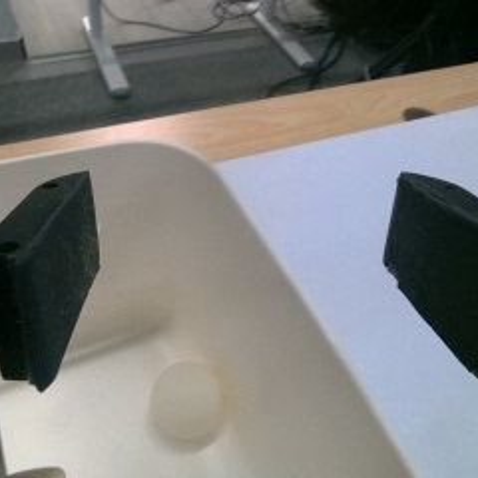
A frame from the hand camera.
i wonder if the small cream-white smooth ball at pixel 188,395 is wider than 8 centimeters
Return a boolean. False
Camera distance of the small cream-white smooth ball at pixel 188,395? 0.259 meters, roughly.
